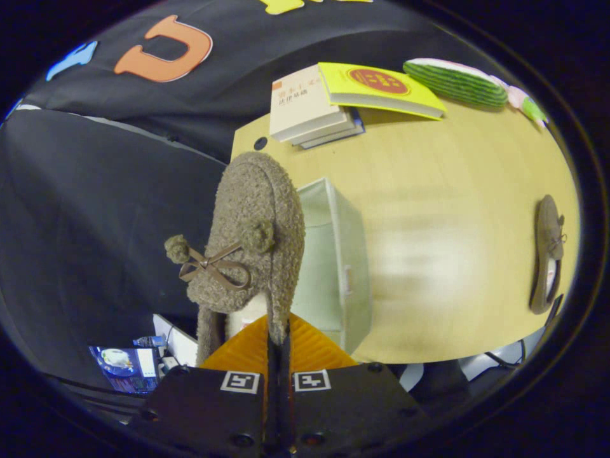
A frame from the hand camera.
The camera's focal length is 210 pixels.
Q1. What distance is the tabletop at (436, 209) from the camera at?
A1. The tabletop at (436, 209) appears at a camera distance of 0.331m.

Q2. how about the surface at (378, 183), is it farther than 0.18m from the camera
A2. Yes.

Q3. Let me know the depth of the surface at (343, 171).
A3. The surface at (343, 171) lies at roughly 0.453m from the camera.

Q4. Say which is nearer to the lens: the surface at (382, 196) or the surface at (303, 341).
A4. In this photo, of the surface at (382, 196) and the surface at (303, 341), the one closer to the camera is the surface at (303, 341).

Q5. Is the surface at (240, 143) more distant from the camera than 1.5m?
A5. No.

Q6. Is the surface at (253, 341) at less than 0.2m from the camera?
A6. Yes.

